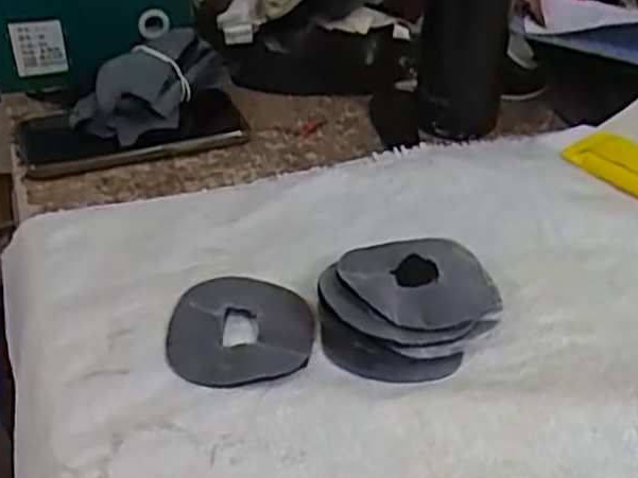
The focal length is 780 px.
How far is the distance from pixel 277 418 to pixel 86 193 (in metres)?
0.239

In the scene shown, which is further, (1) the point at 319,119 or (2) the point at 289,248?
(1) the point at 319,119

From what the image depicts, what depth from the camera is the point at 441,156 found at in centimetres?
56.9

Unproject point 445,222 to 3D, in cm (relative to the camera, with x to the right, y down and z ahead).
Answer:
(8.3, -1.1, 51.3)

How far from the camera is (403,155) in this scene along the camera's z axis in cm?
57.2

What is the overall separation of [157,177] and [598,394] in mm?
321

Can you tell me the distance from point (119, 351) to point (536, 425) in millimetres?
214

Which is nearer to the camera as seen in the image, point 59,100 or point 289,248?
point 289,248

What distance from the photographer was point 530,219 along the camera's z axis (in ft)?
1.689

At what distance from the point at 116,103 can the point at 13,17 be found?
130 mm

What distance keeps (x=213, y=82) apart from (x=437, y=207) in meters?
0.233

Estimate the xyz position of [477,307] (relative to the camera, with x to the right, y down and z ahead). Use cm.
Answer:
(8.5, 3.7, 42.1)

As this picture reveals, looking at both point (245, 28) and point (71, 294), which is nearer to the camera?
point (71, 294)

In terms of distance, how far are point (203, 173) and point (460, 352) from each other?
239 mm

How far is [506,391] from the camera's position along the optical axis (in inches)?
15.41

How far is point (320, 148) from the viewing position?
600 mm

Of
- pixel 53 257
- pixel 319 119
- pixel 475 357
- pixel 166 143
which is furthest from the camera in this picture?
pixel 319 119

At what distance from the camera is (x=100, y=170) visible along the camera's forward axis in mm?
546

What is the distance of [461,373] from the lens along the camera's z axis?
0.405 meters

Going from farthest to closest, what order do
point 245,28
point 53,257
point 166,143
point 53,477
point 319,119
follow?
point 245,28, point 319,119, point 166,143, point 53,257, point 53,477

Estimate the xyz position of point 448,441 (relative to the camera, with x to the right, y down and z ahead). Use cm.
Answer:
(6.1, 9.6, 37.0)

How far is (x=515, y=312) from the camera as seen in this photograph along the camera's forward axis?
447mm

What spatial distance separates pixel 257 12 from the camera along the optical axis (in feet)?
2.382
